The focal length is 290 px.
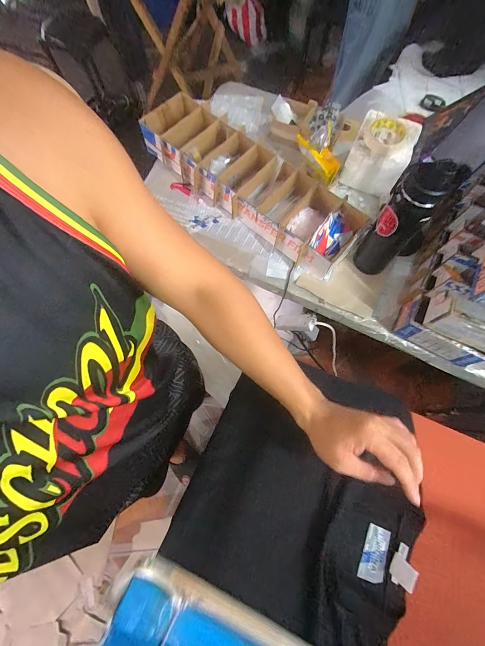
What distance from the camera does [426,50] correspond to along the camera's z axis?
1054mm

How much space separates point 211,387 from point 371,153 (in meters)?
0.896

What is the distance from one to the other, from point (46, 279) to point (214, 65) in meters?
2.302

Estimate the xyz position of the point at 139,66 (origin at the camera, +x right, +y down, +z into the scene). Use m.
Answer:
(-0.335, -0.835, 0.935)

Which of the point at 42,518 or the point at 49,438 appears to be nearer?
the point at 49,438

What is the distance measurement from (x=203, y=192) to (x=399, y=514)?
0.795m

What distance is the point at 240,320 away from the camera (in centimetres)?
34.0

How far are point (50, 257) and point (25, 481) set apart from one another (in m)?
0.167

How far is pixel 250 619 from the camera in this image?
29.4 centimetres

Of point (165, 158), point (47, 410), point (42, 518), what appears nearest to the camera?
point (47, 410)

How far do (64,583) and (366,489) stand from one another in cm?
128.4

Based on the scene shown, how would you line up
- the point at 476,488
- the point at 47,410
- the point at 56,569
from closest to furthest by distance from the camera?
the point at 47,410, the point at 476,488, the point at 56,569

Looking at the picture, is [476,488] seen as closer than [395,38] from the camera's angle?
Yes

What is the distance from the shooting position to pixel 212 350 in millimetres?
1106

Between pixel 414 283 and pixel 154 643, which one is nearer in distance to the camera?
pixel 154 643

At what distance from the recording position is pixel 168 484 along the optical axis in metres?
1.207

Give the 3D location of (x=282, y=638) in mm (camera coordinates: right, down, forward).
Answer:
(41, 321, 292)

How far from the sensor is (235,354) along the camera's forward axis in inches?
14.58

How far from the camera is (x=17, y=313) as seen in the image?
168 mm

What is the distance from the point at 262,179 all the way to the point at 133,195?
22.92 inches

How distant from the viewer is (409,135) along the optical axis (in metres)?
0.668

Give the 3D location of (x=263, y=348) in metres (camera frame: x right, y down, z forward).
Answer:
(0.025, 0.031, 0.354)

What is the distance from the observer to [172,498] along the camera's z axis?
1.201 meters
